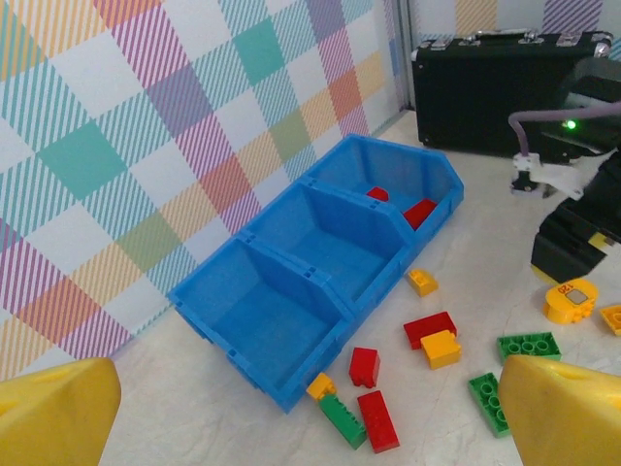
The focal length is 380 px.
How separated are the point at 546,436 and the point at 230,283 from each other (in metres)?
0.606

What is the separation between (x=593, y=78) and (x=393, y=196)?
44.5 centimetres

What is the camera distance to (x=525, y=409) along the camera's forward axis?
0.083 meters

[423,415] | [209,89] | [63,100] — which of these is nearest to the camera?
[423,415]

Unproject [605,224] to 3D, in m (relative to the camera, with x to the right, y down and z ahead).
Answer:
(0.289, -0.009, 0.362)

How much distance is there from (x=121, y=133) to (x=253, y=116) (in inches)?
9.50

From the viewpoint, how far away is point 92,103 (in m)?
0.536

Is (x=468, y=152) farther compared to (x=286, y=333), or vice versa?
(x=468, y=152)

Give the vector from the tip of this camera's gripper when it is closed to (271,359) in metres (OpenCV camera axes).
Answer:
(-0.052, 0.154, 0.482)

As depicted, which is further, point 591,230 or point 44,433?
point 591,230

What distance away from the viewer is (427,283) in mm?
568

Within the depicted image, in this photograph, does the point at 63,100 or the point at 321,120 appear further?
the point at 321,120

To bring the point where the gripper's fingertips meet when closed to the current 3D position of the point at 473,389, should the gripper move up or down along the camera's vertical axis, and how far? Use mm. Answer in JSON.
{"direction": "down", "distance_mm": 148}

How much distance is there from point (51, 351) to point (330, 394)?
471 millimetres

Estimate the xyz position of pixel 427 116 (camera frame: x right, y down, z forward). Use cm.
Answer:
(24.8, -23.8, 76.8)

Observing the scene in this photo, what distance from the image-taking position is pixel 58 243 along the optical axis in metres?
0.572

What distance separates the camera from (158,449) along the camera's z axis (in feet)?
1.735

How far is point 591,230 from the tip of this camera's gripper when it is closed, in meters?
0.393

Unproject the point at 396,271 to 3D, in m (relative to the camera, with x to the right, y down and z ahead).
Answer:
(0.139, 0.056, 0.579)

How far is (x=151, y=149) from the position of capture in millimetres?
615

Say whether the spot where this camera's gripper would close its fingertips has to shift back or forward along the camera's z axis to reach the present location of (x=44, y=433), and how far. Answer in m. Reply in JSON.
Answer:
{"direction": "back", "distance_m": 0.024}

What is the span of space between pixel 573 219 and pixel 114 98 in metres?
0.602

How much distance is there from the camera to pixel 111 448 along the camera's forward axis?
0.551 meters

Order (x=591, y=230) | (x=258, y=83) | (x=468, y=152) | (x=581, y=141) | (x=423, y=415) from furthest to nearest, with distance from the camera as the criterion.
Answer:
(x=468, y=152) → (x=258, y=83) → (x=423, y=415) → (x=591, y=230) → (x=581, y=141)

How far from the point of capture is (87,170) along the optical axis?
56.3 cm

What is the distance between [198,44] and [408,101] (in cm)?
59.0

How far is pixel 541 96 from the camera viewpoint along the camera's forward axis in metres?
0.619
